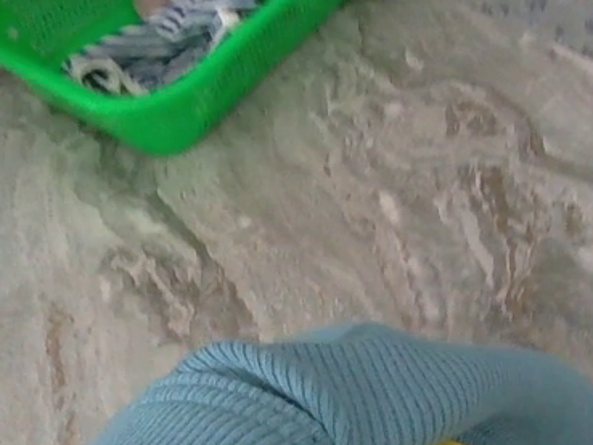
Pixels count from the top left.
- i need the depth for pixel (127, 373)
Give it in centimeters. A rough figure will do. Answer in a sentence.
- Pixel (127, 373) is at a depth of 43 centimeters.
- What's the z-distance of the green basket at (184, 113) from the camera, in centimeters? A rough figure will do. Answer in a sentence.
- The green basket at (184, 113) has a depth from the camera of 51 centimeters.
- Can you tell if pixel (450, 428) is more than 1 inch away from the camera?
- yes
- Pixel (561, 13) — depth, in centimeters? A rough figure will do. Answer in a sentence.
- From the lens, pixel (561, 13) is about 58 centimeters away.
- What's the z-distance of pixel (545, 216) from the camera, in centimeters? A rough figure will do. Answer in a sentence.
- The distance from the camera to pixel (545, 216) is 47 centimeters.
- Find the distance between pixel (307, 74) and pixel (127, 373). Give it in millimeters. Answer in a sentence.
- The actual distance between pixel (307, 74) and pixel (127, 373) is close to 320 millimeters.
